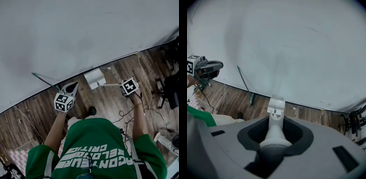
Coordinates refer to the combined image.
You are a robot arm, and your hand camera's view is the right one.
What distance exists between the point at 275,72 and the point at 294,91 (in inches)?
15.41

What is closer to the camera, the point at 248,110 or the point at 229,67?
the point at 229,67

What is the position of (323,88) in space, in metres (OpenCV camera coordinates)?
(0.592, -0.013, 0.537)

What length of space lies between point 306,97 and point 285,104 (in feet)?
1.561

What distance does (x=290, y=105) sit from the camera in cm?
110.5

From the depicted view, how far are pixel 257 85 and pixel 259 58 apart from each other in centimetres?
50.6

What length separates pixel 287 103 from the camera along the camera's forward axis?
112.5 centimetres

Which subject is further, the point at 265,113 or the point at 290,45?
the point at 265,113

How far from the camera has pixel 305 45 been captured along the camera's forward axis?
289mm

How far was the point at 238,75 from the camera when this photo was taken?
0.781m

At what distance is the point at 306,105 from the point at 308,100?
25.0 centimetres

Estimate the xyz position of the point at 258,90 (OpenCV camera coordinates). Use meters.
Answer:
(-0.363, 0.024, 1.035)

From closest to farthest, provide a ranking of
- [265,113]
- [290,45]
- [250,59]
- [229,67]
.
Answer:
[290,45], [250,59], [229,67], [265,113]

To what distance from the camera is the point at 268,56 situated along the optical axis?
0.440m

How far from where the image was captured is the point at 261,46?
37.4cm

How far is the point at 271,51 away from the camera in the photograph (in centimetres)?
40.1

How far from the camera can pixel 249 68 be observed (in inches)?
23.90
